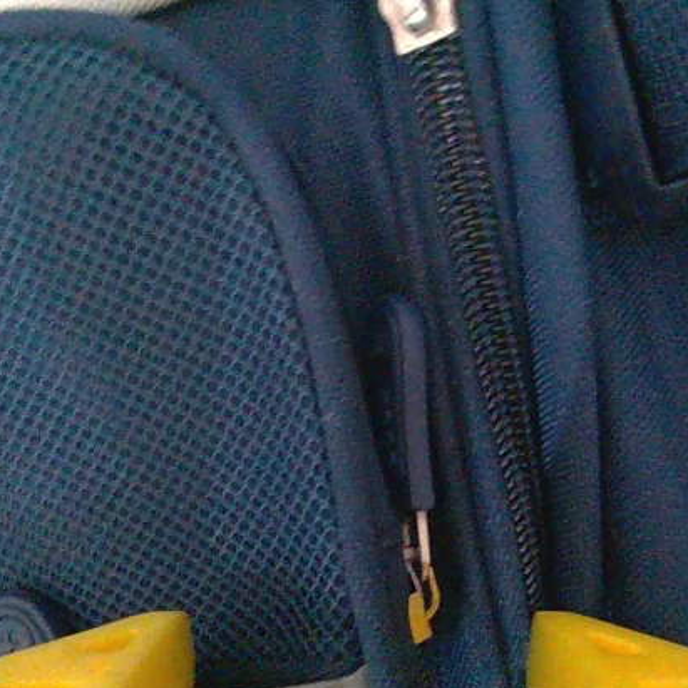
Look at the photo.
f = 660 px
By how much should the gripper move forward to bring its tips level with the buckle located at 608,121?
Close to 3.8 centimetres.
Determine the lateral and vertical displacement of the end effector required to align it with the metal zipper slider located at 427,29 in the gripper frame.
It's 1.1 centimetres to the right and 7.9 centimetres up.
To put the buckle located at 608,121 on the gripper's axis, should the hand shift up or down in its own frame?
In the gripper frame, the vertical direction toward the buckle located at 608,121 is up.
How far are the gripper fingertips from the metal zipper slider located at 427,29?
About 9.2 centimetres straight-line.
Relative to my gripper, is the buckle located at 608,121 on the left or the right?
Right.
